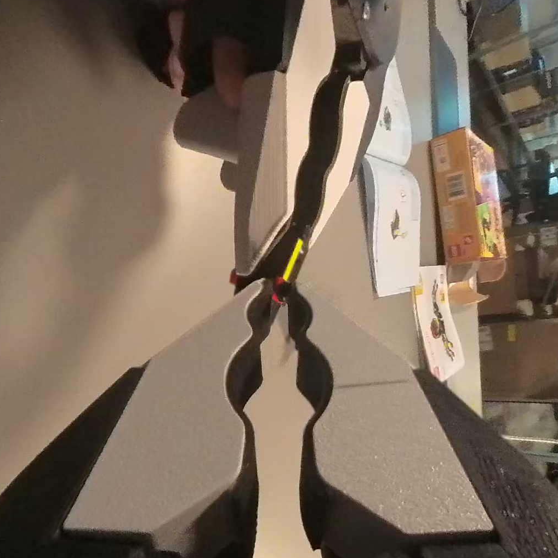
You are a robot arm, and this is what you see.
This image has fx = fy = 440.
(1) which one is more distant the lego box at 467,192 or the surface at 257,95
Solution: The lego box at 467,192
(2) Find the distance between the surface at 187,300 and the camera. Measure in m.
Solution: 0.237 m
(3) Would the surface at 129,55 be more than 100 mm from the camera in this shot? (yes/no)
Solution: Yes
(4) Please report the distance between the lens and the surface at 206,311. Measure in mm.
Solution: 246 mm
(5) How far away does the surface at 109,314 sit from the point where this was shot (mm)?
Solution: 201 mm
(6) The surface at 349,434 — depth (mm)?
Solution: 77 mm
